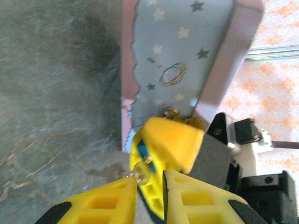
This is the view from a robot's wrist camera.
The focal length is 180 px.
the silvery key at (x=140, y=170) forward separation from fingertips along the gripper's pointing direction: 22 mm
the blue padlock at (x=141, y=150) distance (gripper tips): 28 mm
